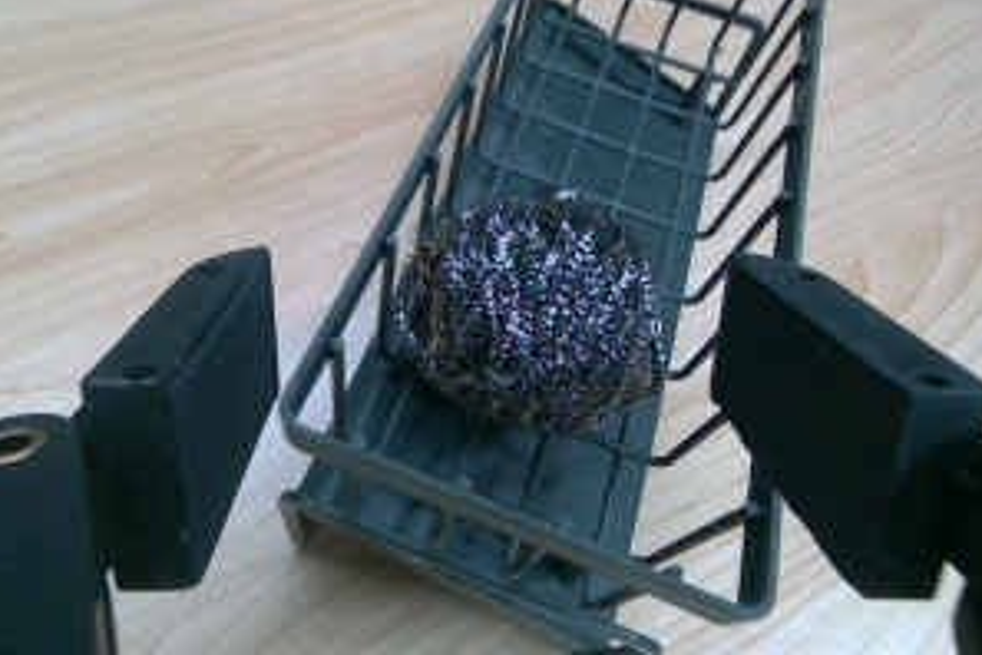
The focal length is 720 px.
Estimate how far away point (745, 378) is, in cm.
9.2
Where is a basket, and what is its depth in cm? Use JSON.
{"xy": [633, 90], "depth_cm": 29.0}
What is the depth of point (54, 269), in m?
0.252
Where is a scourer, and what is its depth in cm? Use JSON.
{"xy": [530, 319], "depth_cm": 15.8}
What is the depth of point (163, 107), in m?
0.298
